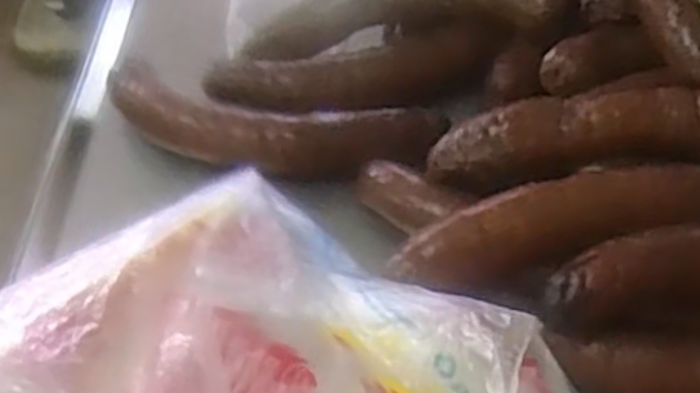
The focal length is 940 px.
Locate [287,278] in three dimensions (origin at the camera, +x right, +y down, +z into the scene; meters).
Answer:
(-0.030, 0.039, 0.446)

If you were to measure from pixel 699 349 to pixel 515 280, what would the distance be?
0.319 feet

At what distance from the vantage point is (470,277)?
19.19 inches

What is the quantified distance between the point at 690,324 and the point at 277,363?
21.0cm

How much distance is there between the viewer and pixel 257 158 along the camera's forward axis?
23.72 inches

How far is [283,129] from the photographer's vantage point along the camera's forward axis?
0.597 meters

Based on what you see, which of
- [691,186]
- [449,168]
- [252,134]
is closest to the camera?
[691,186]

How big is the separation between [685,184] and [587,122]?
6.6 cm

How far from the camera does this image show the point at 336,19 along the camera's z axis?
2.242ft

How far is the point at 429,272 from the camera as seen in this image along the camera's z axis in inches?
19.30

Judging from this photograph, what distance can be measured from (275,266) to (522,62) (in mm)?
263

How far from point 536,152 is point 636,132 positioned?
2.11 inches

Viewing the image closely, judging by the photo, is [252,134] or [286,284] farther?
[252,134]

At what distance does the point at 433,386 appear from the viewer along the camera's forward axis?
0.396m

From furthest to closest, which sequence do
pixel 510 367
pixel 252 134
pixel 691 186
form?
pixel 252 134 → pixel 691 186 → pixel 510 367

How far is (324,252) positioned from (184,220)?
80mm

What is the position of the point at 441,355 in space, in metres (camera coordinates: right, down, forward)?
(0.039, 0.068, 0.401)

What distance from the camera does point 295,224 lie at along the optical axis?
51.3 centimetres

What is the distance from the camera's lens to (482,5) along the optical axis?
640 mm

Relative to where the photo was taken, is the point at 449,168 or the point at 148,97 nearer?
the point at 449,168

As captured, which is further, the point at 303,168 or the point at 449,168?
the point at 303,168

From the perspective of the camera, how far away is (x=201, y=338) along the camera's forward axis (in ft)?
1.403

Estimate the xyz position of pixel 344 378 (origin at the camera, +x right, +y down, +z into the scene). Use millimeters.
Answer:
(-3, 96, 493)
